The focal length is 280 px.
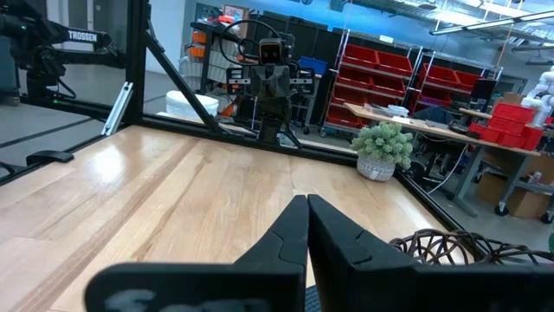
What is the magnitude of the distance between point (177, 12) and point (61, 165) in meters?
4.186

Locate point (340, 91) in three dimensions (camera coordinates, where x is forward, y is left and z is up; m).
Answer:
(3.996, -0.892, 0.944)

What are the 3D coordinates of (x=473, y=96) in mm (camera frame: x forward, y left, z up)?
(3697, -2599, 812)

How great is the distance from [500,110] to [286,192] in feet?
9.269

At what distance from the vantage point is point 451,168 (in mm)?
3186

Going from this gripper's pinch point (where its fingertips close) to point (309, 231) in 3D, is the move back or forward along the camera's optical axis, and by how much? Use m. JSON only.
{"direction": "back", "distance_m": 0.026}

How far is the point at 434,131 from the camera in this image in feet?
8.037

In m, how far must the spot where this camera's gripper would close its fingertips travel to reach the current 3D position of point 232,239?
0.289

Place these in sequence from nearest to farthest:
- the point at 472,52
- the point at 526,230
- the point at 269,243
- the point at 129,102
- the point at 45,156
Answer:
the point at 269,243 → the point at 45,156 → the point at 129,102 → the point at 526,230 → the point at 472,52

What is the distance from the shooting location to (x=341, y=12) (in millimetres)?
4497

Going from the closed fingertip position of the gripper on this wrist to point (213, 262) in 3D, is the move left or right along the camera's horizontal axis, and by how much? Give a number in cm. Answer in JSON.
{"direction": "left", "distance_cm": 8.7}

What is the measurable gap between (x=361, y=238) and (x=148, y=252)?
317 millimetres

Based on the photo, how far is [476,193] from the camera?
316.3cm

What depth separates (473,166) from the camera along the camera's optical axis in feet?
9.331

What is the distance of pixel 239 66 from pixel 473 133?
2.769 meters

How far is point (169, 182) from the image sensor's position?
481mm

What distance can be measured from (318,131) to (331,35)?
141.0 centimetres

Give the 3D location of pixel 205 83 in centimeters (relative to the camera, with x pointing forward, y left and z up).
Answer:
(261.9, 68.1, 69.2)

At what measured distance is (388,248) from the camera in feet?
0.210

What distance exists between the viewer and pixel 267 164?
65.6cm

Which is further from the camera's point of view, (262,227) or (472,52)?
(472,52)

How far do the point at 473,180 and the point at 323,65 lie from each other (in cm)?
238.0

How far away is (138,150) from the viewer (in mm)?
581

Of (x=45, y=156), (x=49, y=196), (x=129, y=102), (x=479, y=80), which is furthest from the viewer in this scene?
(x=479, y=80)

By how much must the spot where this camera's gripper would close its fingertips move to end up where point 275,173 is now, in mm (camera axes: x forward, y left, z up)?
(503, 16, -17)

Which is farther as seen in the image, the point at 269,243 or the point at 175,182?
the point at 175,182

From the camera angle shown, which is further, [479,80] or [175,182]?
[479,80]
